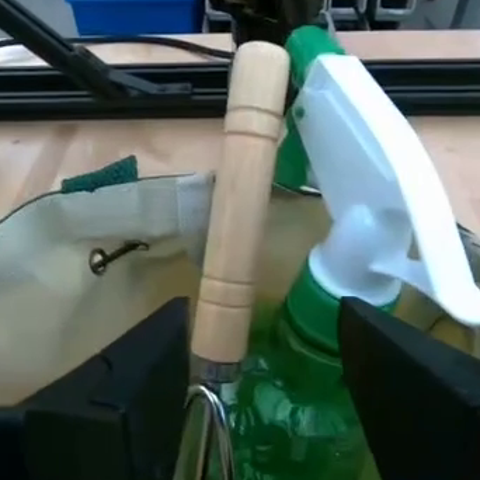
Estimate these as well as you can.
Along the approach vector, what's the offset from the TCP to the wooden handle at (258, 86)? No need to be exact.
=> 0.05 m
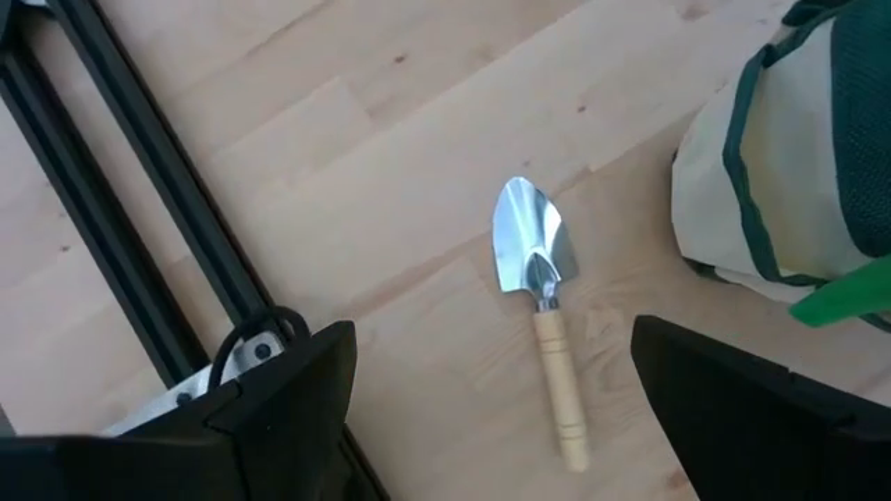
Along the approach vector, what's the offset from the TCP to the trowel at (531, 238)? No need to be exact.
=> 0.16 m
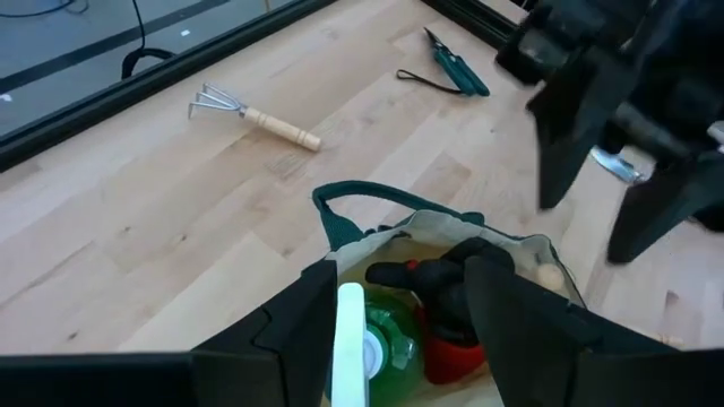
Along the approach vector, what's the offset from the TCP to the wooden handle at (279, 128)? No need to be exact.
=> 0.33 m
